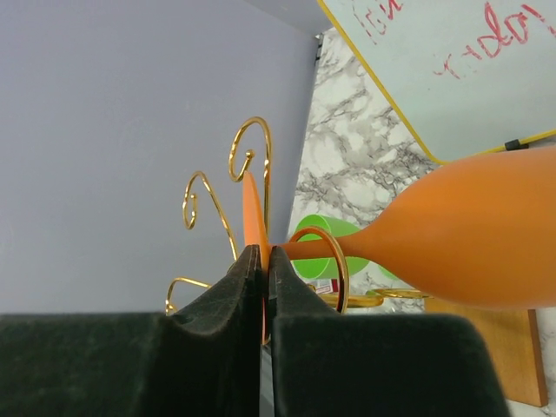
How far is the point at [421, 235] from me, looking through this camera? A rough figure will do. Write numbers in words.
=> one hundred fifty-two millimetres
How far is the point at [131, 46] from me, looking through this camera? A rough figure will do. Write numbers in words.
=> six hundred eight millimetres
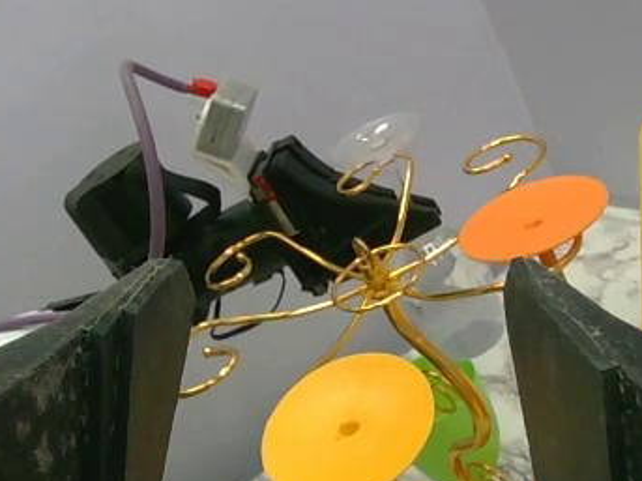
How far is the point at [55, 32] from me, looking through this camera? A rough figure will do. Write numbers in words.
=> seven hundred thirty millimetres
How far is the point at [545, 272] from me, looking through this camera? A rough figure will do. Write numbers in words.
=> one hundred twenty-six millimetres
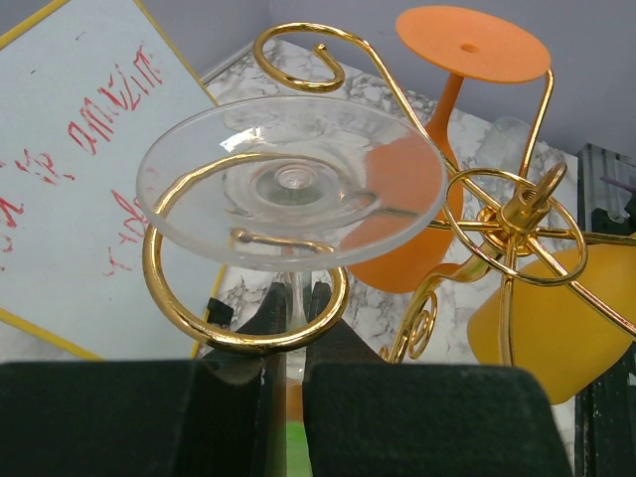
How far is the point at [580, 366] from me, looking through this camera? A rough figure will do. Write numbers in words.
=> two hundred forty-three millimetres
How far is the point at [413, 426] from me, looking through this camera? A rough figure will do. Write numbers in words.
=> thirty millimetres
